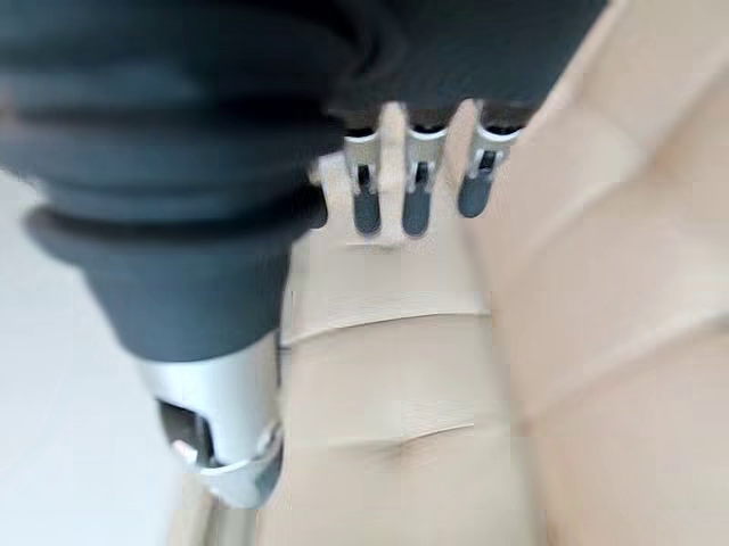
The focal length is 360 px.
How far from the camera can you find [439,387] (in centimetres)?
55.4

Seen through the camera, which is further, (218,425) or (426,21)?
(218,425)

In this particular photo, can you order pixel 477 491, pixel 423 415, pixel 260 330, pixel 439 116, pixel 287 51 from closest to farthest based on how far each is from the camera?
pixel 287 51 → pixel 260 330 → pixel 439 116 → pixel 477 491 → pixel 423 415

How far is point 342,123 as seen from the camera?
0.218 ft

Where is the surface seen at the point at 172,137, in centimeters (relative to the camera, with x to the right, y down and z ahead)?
(-1.9, -1.7, 4.0)

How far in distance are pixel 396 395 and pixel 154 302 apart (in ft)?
1.752

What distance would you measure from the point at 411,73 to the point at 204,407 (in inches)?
3.12

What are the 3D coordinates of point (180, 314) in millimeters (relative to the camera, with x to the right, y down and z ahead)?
(-27, 4, 58)

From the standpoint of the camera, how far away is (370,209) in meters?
0.177

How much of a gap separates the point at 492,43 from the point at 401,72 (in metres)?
0.016

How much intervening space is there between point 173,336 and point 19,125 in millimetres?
35

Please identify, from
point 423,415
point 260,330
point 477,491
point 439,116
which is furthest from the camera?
point 423,415

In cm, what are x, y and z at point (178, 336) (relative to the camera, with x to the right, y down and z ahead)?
(-3.0, 0.8, 6.3)

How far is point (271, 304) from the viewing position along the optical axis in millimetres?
74

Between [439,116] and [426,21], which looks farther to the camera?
[439,116]

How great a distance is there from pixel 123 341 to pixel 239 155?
1.63 inches

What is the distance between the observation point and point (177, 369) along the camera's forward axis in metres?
0.072

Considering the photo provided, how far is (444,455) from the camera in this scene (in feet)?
1.604

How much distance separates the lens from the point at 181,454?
85 millimetres

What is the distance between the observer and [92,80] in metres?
0.039

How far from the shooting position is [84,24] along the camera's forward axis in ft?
0.118

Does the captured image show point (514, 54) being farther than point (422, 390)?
No

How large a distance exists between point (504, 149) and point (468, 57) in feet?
0.299
